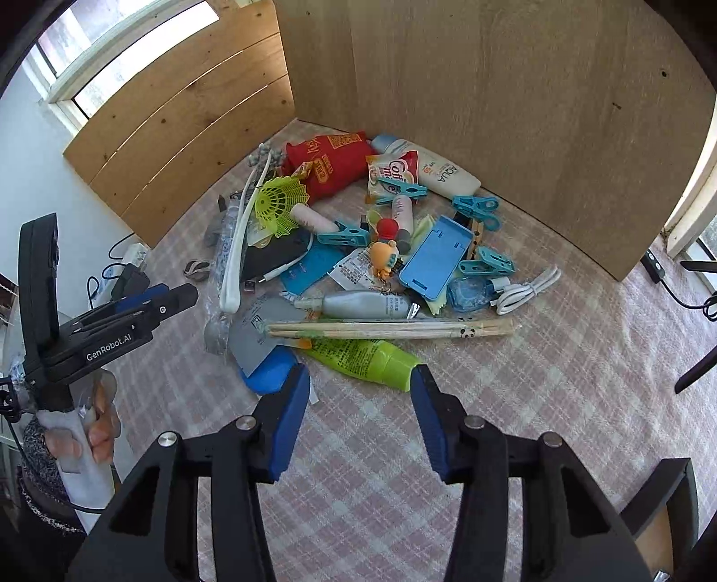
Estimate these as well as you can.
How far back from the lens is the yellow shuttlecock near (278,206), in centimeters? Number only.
27.5
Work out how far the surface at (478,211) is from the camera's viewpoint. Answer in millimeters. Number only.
234
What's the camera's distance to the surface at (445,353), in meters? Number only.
0.210
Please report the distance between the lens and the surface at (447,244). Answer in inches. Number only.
8.9
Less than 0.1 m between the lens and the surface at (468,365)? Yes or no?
No
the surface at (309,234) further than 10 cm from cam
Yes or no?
Yes
